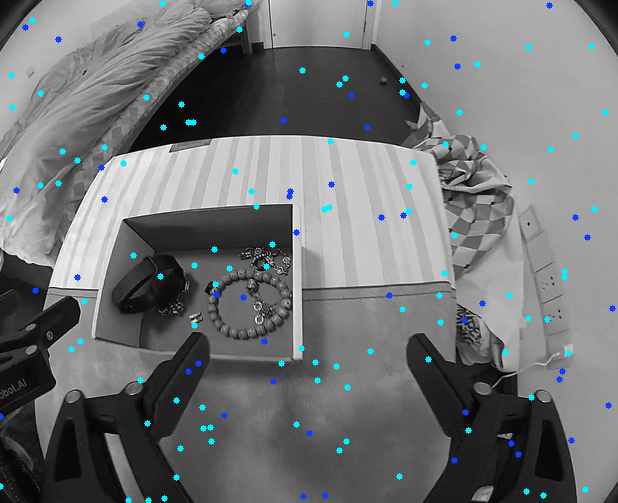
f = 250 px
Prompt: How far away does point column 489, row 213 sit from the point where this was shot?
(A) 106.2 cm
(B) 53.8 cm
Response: B

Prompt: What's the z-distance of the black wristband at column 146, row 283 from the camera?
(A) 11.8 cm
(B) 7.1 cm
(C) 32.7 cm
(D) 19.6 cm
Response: D

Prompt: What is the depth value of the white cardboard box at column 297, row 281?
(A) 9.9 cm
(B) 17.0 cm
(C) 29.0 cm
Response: B

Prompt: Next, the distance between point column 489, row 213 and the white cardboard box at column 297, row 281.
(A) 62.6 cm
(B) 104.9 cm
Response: A

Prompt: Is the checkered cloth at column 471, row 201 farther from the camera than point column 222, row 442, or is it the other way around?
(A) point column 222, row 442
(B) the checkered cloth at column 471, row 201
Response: B

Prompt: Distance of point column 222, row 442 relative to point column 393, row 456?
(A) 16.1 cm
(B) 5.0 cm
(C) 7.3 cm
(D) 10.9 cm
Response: A

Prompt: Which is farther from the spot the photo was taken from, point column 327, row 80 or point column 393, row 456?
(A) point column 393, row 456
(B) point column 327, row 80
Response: B

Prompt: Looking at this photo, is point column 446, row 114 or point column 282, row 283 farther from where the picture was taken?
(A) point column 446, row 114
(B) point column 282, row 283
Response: A

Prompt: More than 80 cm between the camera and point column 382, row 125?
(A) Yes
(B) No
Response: A

